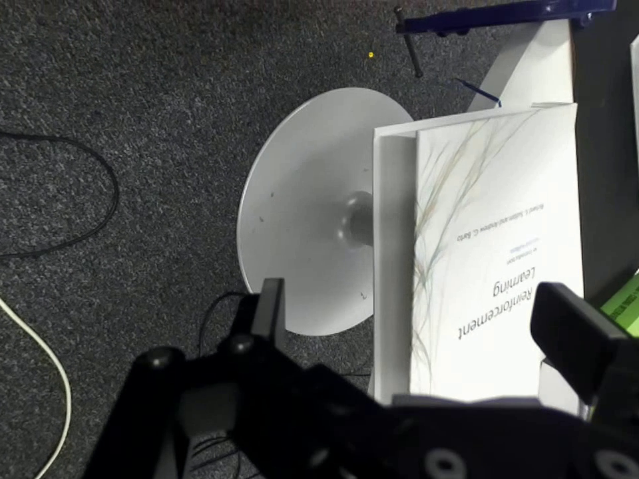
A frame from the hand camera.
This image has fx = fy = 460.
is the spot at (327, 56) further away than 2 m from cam No.
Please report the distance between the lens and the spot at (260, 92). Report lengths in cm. 102.8 cm.
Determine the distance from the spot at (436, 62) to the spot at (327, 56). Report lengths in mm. 410 mm.
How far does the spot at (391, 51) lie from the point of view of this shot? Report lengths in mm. 1232 mm.
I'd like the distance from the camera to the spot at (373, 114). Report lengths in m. 1.224 m.
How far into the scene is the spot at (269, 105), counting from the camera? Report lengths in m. 1.049 m.
